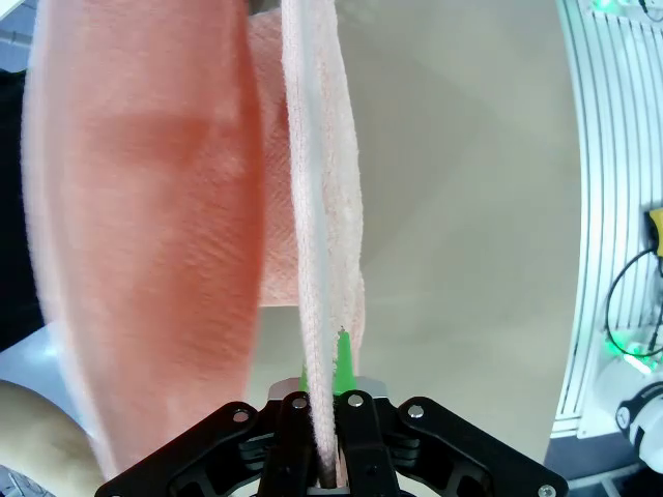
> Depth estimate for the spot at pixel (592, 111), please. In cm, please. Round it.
50 centimetres
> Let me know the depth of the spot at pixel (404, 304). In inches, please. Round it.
19 inches
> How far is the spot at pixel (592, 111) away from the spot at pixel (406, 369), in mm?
530 millimetres
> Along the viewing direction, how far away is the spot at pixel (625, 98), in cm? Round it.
48 centimetres
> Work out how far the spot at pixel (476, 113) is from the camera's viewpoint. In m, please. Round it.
0.42 metres
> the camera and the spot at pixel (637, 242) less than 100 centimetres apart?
yep
